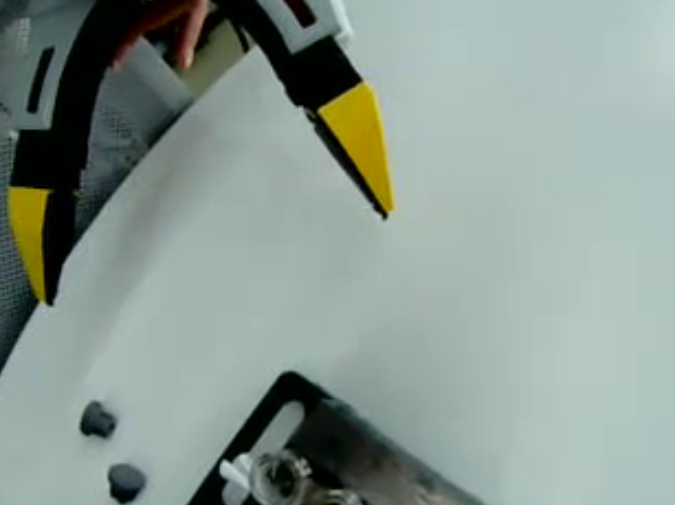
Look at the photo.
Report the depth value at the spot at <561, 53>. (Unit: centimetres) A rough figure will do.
About 28 centimetres
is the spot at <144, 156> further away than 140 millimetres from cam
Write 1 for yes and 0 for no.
1
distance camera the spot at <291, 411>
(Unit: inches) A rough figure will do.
About 8 inches
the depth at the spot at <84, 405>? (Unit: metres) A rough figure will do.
About 0.22 metres
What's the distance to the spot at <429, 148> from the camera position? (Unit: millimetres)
About 252 millimetres
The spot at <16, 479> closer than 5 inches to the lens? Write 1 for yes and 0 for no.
0
